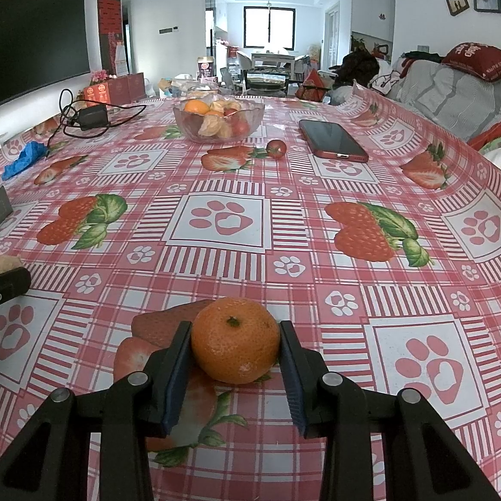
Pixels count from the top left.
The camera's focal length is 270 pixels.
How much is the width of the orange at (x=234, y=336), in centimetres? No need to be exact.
3 centimetres

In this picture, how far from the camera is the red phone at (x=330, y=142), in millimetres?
319 millimetres

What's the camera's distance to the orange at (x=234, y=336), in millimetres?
96 millimetres

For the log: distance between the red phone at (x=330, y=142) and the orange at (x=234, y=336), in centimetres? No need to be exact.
32 centimetres

